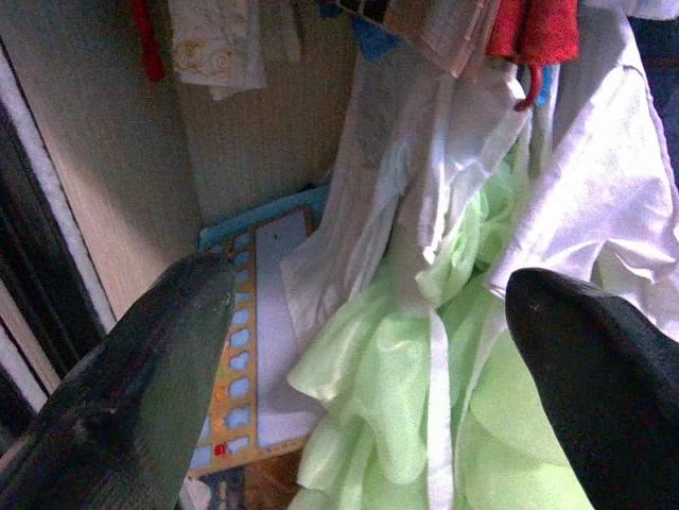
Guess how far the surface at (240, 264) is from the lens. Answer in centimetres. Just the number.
67.6

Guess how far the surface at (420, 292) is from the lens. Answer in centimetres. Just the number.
35.6

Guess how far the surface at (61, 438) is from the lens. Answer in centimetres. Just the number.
5.3

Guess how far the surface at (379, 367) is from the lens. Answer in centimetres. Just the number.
38.1

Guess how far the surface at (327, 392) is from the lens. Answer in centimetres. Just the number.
41.0

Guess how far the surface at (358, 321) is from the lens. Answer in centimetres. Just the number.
40.7

